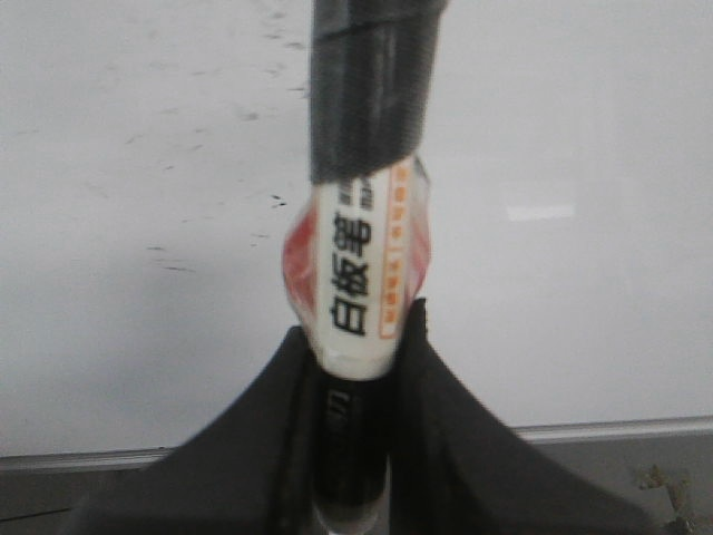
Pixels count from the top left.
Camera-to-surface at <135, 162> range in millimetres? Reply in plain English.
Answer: Looks like 217 millimeters.
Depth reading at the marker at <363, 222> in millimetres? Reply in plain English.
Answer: Roughly 80 millimeters from the viewpoint.
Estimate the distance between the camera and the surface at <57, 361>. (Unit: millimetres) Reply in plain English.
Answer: Somewhere near 286 millimeters.
